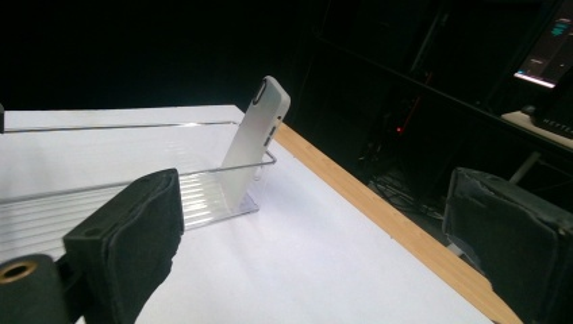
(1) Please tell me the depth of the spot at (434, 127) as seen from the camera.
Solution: Approximately 162.7 centimeters.
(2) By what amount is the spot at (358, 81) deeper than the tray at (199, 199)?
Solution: Approximately 109.7 centimeters.
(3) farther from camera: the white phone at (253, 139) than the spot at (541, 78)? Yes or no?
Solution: No.
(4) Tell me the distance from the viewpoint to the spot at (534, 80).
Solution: Approximately 121.9 centimeters.
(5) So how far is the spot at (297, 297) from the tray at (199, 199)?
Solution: Approximately 15.8 centimeters.
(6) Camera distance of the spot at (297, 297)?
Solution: Approximately 27.4 centimeters.
